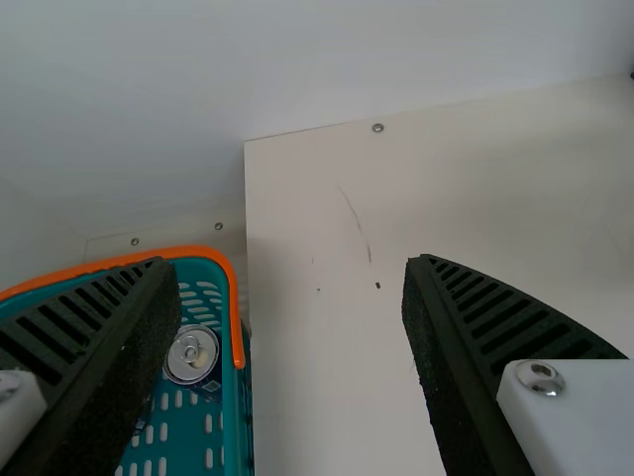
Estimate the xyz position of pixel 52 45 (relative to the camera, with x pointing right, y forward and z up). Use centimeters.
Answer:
(-24.8, 35.9, 17.5)

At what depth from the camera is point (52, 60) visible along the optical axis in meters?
0.371

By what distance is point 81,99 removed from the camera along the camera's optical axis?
1.347ft

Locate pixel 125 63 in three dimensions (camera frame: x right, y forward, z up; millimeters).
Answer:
(-191, 382, 167)

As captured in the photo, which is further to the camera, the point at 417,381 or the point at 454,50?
the point at 454,50

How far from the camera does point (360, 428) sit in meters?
0.314

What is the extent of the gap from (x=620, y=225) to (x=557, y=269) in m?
0.082

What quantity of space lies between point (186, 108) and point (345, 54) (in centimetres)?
18.6

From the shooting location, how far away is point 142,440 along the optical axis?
458 mm

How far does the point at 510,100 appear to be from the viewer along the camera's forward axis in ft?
1.537

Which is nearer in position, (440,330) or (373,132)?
(440,330)

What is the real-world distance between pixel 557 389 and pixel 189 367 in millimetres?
330

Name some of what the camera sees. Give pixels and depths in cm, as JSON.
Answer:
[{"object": "can", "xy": [190, 353], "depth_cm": 34.7}]

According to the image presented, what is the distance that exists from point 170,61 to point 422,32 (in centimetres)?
25.8

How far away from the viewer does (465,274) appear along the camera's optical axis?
0.346 feet

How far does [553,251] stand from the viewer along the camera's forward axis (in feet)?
1.205

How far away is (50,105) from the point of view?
1.350ft

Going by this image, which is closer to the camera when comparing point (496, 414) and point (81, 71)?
point (496, 414)
